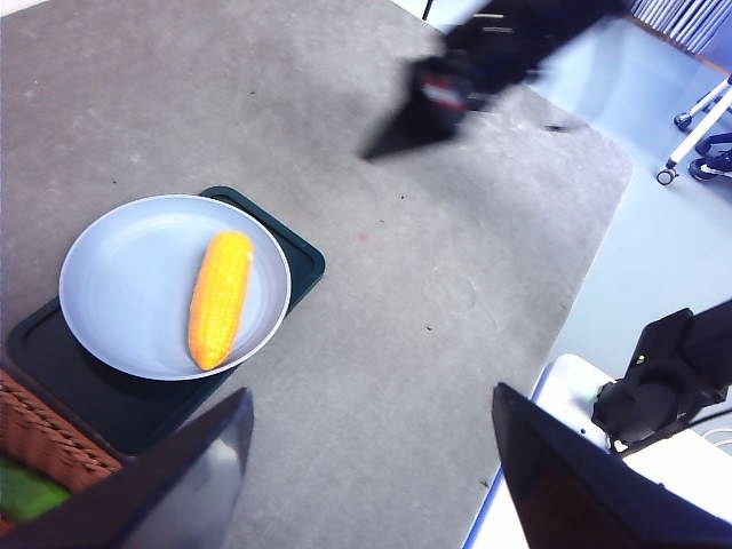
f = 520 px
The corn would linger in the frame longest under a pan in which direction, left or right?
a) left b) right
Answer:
a)
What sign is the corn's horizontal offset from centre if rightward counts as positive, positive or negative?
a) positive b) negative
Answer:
b)
